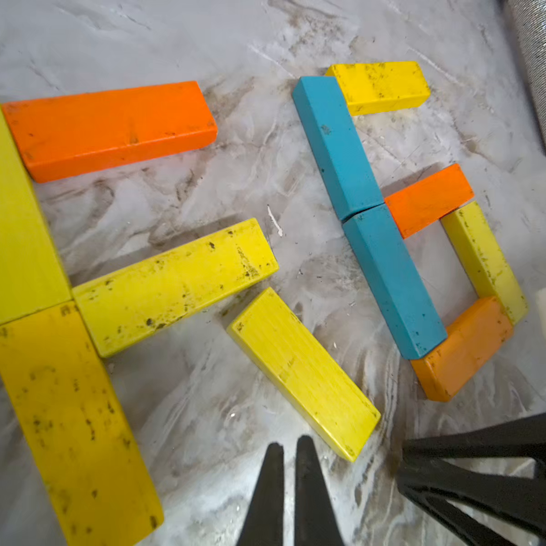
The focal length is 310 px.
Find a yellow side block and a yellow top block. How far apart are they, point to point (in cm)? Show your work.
Yellow side block: pixel (54, 376), depth ≈ 11.4 cm
Yellow top block: pixel (379, 86), depth ≈ 22.2 cm
Offset in the image plane ≈ 22.8 cm
Depth offset = 22.2 − 11.4 = 10.8 cm
Straight-line distance = √(offset in the image plane² + depth offset²) = √(22.8² + 10.8²) = 25.2 cm
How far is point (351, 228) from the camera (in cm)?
19.0
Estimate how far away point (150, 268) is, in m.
0.135
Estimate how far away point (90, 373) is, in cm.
11.8
